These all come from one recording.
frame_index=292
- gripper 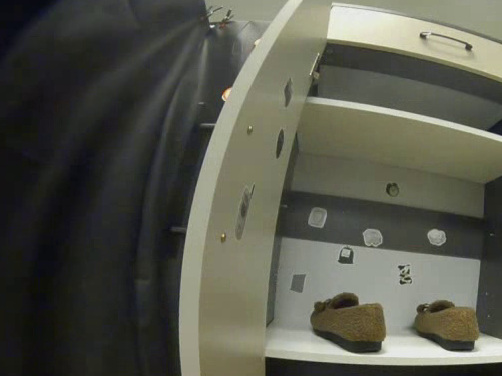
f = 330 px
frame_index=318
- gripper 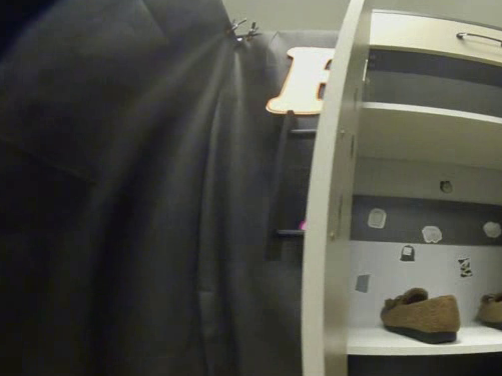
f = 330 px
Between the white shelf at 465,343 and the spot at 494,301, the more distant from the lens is the spot at 494,301.
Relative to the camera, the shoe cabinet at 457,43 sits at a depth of 512 millimetres.
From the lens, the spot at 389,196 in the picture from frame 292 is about 677 millimetres away.
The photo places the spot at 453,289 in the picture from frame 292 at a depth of 580 millimetres.
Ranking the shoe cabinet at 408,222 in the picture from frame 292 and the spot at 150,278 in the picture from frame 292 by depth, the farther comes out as the spot at 150,278 in the picture from frame 292.
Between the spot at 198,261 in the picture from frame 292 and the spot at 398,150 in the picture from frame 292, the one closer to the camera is the spot at 198,261 in the picture from frame 292.
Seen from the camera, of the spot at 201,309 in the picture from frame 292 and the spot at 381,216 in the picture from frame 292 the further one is the spot at 381,216 in the picture from frame 292.
